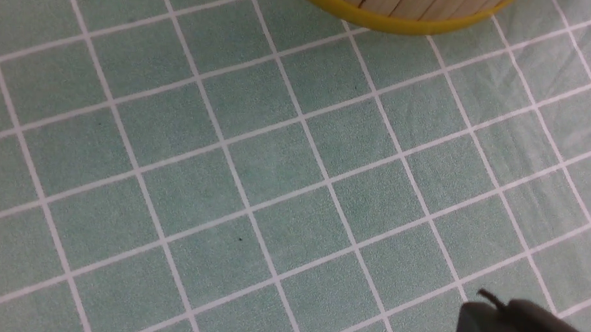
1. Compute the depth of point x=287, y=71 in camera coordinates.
Roughly 0.342 metres.
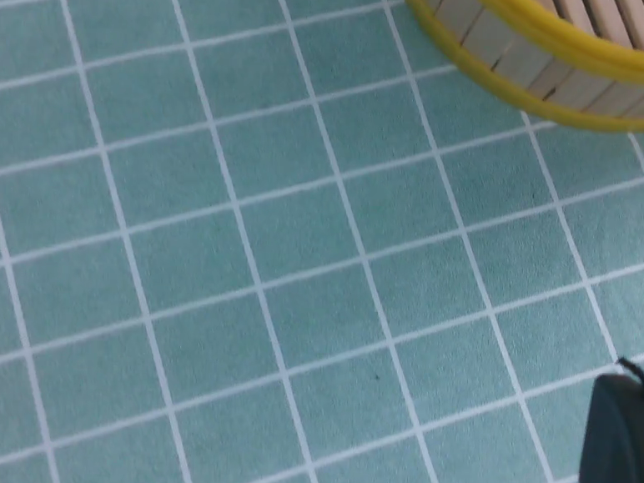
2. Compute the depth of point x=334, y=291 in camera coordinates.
Roughly 0.329 metres.
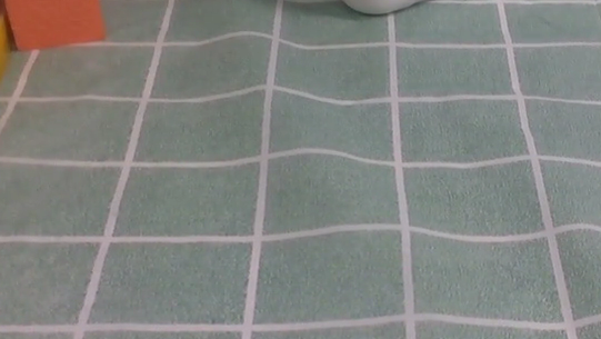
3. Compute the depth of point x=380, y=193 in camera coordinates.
Roughly 0.343 metres.
